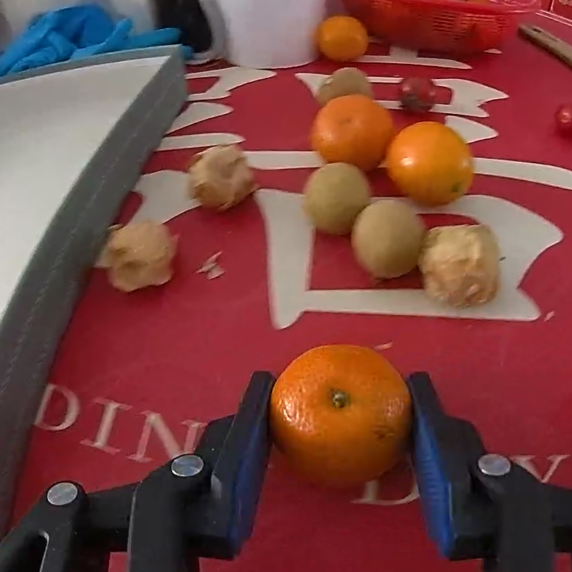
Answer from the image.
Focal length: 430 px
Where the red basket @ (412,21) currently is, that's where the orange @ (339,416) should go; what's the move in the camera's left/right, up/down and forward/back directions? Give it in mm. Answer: right: 49 mm; up: 201 mm; forward: 148 mm
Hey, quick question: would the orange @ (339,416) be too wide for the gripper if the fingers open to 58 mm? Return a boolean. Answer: false
